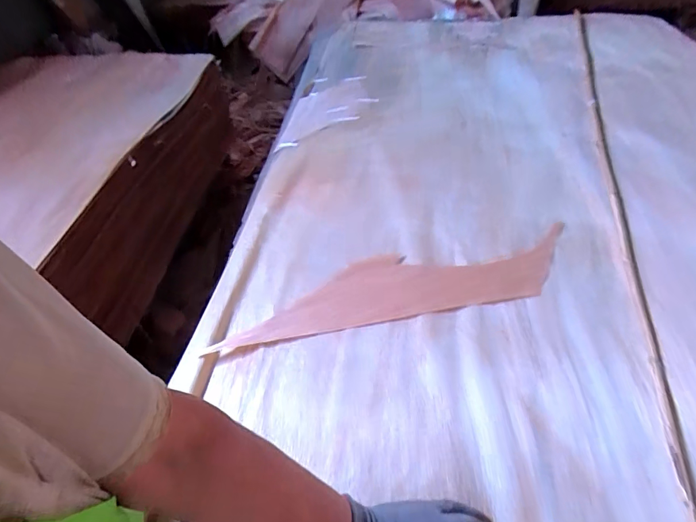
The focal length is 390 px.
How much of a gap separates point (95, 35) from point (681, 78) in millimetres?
2716

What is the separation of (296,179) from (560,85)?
0.718 metres

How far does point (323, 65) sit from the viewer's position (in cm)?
141.0

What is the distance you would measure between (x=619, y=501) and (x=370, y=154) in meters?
0.751

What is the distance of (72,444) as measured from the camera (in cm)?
22.5

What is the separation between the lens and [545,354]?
533mm

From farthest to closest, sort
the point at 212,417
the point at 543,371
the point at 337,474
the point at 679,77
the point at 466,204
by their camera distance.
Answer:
the point at 679,77, the point at 466,204, the point at 543,371, the point at 337,474, the point at 212,417

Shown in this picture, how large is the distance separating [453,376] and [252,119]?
223.2 cm

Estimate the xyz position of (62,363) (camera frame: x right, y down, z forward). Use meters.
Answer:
(-0.163, 0.059, 0.221)

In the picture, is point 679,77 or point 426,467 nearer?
point 426,467

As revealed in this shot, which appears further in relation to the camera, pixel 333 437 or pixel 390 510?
pixel 333 437

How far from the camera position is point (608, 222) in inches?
26.91

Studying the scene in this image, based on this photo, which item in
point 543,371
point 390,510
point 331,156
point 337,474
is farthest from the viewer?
point 331,156

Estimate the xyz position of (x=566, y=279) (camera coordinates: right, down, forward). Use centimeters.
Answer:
(34.4, 2.8, 60.8)

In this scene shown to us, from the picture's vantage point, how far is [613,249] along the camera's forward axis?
651mm

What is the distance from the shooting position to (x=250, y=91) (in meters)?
2.598

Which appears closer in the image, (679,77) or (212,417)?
(212,417)

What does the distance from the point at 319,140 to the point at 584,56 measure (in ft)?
2.654

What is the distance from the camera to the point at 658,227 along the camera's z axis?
667 mm

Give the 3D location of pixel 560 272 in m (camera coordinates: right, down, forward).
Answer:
(0.339, 0.018, 0.617)

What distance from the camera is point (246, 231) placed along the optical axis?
786 millimetres

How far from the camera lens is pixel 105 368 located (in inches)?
9.62

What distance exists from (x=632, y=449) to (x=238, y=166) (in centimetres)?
228.0
